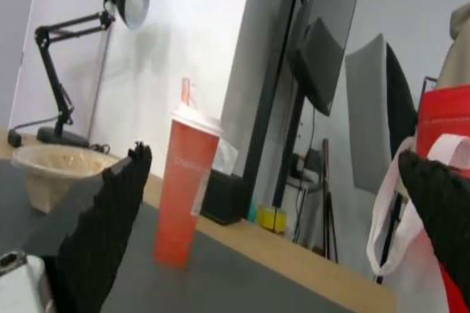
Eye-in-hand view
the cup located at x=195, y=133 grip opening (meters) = 0.065
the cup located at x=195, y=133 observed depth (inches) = 17.5
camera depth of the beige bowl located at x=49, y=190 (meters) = 0.467
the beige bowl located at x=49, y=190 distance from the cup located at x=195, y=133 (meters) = 0.244
